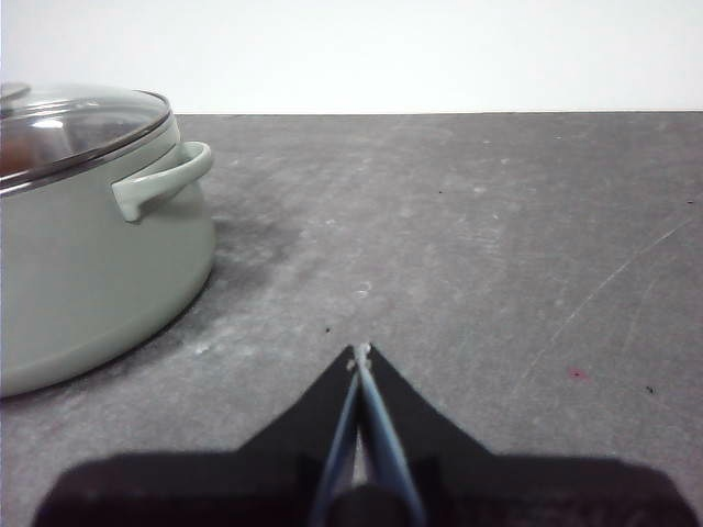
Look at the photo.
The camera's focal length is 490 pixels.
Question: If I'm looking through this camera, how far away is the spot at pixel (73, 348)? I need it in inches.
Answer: The estimated depth of the spot at pixel (73, 348) from the camera is 11.7 in.

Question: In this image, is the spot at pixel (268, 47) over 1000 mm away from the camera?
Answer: no

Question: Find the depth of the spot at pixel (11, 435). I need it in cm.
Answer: From the viewpoint of this photo, the spot at pixel (11, 435) is 29.4 cm away.

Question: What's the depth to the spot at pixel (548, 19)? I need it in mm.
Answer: Along the camera's viewing axis, the spot at pixel (548, 19) is 657 mm out.

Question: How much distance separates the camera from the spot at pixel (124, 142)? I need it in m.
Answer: The spot at pixel (124, 142) sits 0.296 m from the camera.

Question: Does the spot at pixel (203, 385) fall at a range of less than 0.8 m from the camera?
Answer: yes

